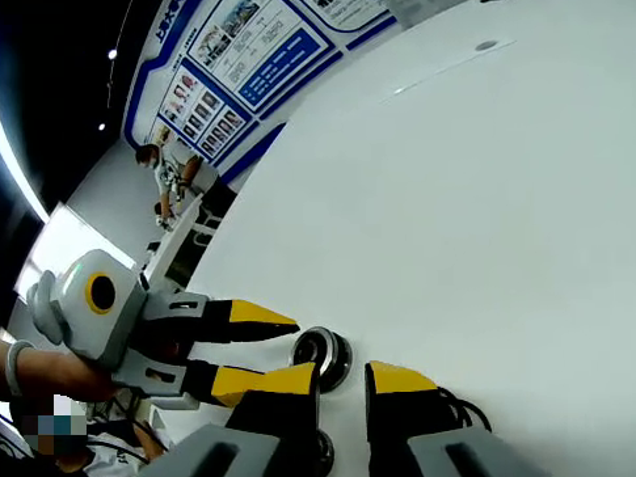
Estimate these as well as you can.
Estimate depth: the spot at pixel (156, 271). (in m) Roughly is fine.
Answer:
It's about 1.79 meters away.
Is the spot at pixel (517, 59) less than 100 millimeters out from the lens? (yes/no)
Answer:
no
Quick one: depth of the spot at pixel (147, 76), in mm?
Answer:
Depth: 2463 millimeters.
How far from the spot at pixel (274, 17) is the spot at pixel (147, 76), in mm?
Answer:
Close to 1880 millimeters.
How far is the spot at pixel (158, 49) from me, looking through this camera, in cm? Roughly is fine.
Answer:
The spot at pixel (158, 49) sits about 213 centimeters away.
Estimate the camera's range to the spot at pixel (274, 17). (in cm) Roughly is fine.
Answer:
Maybe 171 centimeters.
